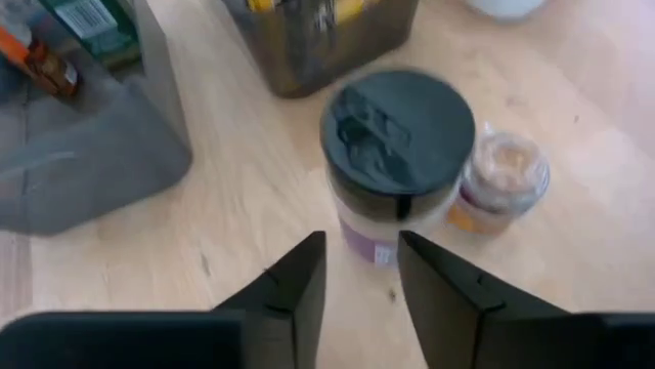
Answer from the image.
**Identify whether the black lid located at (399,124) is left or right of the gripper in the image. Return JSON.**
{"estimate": "right"}

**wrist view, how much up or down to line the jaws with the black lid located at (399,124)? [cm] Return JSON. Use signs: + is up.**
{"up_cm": 3.9}

